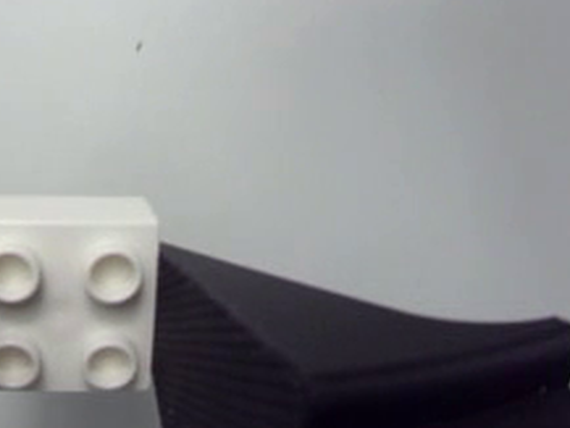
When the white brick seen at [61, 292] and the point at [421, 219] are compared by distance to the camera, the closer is the white brick seen at [61, 292].
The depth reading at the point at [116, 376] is 10 centimeters.
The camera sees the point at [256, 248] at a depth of 16 centimeters.
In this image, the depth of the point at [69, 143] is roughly 14 centimeters.
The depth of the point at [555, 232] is 19 centimeters.
